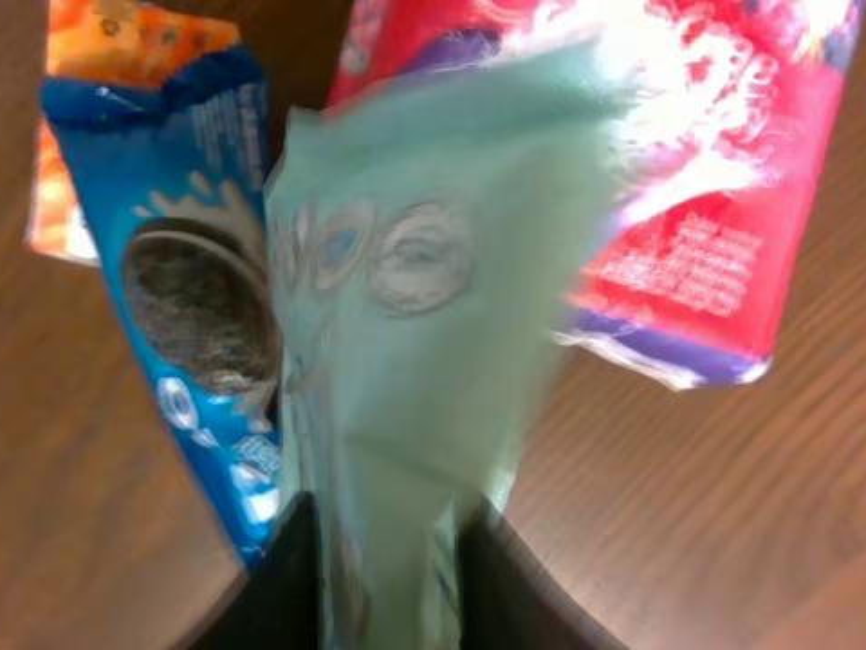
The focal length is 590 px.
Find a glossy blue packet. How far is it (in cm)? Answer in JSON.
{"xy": [163, 145], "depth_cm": 15.8}
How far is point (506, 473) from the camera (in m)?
0.208
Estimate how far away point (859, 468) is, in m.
0.215
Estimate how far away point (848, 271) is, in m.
0.210
